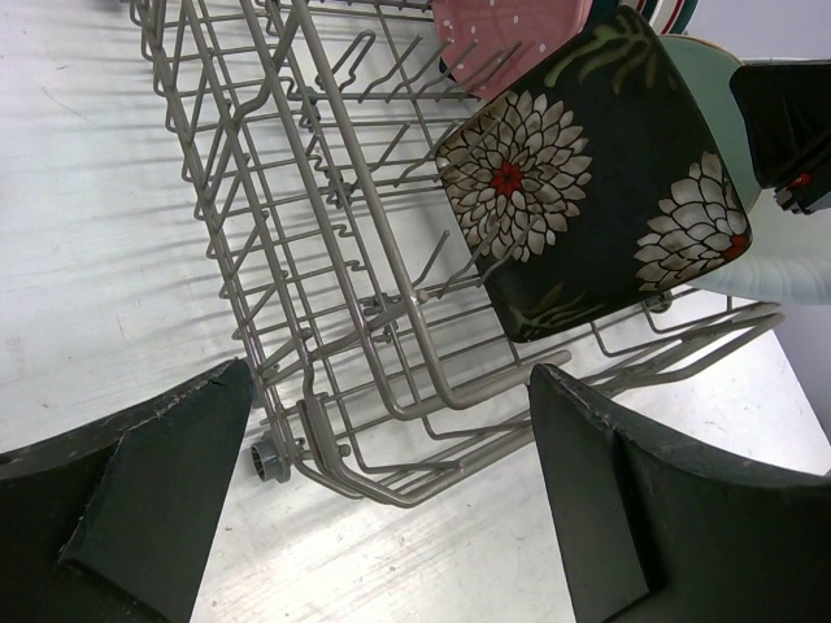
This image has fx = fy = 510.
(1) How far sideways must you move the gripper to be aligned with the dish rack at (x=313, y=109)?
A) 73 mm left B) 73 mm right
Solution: A)
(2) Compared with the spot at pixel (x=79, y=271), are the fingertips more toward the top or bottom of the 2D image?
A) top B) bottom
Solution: B)
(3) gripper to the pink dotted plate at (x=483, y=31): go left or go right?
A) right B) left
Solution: A)
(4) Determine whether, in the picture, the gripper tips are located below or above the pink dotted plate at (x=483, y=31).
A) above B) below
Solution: B)
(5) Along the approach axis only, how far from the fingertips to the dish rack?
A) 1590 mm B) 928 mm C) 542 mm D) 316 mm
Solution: D)
